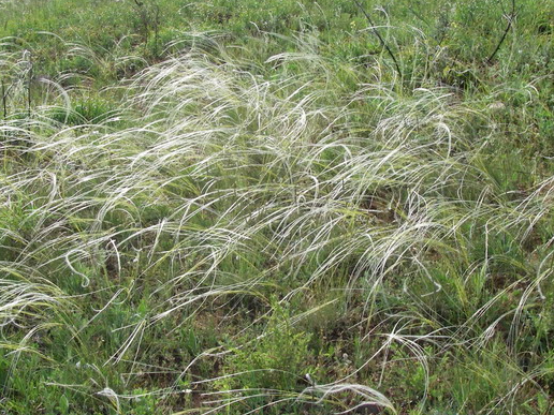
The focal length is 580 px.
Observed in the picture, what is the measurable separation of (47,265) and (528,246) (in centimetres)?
237

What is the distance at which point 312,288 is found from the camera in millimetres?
2676

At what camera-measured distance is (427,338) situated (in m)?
2.35

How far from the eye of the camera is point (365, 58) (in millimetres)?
4631

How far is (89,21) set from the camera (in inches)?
251

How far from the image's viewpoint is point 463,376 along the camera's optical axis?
7.09 ft

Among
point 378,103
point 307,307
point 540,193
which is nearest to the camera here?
point 307,307

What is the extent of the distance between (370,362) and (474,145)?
65.4 inches

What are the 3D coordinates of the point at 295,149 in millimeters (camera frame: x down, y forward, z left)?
(-343, 3463, -109)

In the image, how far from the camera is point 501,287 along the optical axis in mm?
2639

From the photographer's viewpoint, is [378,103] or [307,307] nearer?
[307,307]

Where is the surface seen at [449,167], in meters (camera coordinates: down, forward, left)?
(-0.21, 3.17, -0.92)

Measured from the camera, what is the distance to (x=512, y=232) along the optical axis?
2.85 metres

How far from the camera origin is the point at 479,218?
2911mm

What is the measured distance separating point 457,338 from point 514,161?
135cm

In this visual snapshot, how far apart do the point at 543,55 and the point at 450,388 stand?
2.84m

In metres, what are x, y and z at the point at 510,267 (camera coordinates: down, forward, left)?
(0.27, 2.67, -1.04)

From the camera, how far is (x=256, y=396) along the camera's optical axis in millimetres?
2072

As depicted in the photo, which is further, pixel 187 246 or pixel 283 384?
pixel 187 246

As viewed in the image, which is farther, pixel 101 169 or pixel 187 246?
pixel 101 169

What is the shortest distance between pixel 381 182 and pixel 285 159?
1.92 feet

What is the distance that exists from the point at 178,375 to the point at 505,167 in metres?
2.09

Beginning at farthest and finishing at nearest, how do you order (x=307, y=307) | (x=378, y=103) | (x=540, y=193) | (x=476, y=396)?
(x=378, y=103)
(x=540, y=193)
(x=307, y=307)
(x=476, y=396)
